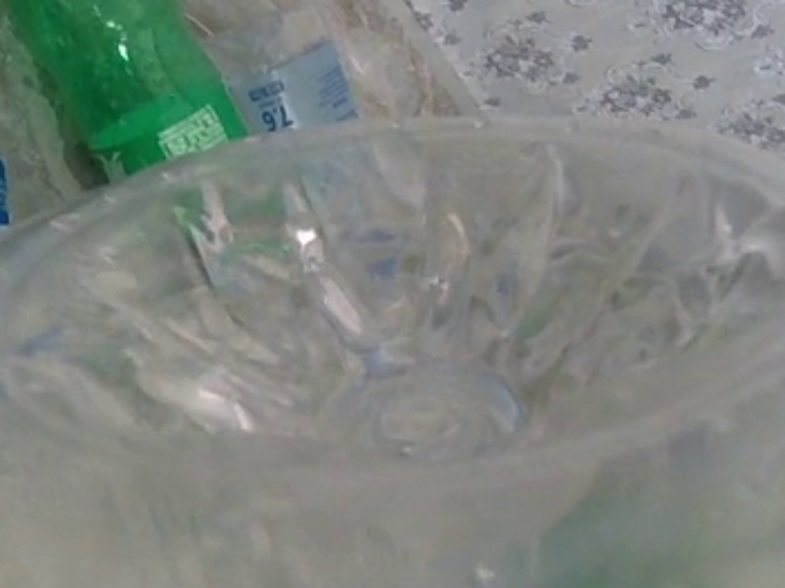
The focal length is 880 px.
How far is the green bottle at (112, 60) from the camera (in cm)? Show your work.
Physical size ≈ 5.8 cm
Endpoints: (52, 91), (184, 25)
Apparent size = sqrt((184 - 52)^2 + (91 - 25)^2) = 148 px
Depth = focal length * physical size / apparent size = 880 * 5.8 / 148 = 34.5 cm
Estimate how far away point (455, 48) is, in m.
0.62
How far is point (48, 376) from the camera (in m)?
0.11
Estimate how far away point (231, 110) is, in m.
0.36
